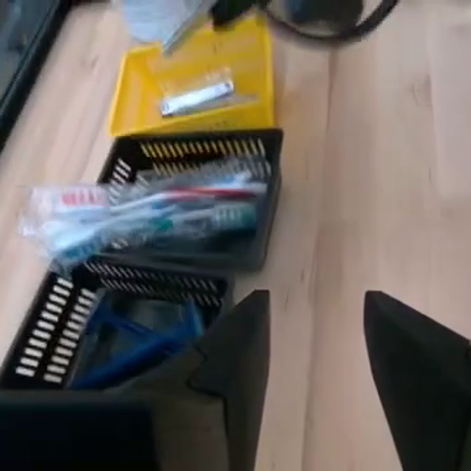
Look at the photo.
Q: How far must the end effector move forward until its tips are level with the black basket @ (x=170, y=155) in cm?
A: 28.2 centimeters
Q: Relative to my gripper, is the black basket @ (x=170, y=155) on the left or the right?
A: Left
